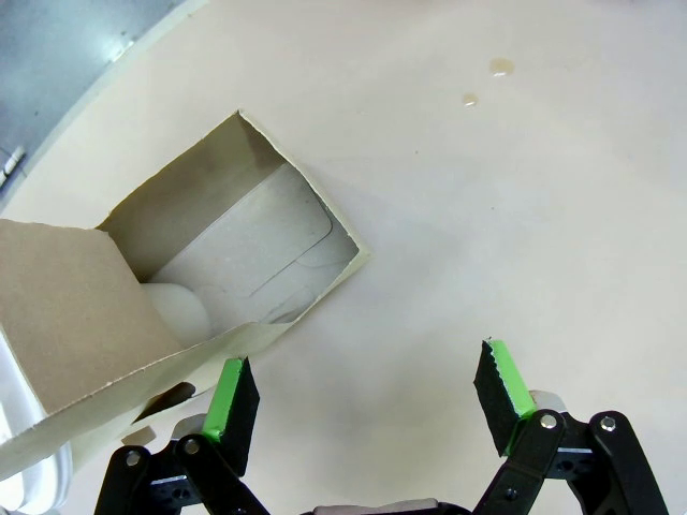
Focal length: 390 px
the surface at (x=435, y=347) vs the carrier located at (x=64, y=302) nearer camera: The carrier located at (x=64, y=302).
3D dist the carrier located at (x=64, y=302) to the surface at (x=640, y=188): 13 in.
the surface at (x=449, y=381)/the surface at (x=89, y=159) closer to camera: The surface at (x=449, y=381).
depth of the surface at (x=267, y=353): 10 in.
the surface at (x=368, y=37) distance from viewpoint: 10 in.
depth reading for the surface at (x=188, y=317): 9 in.
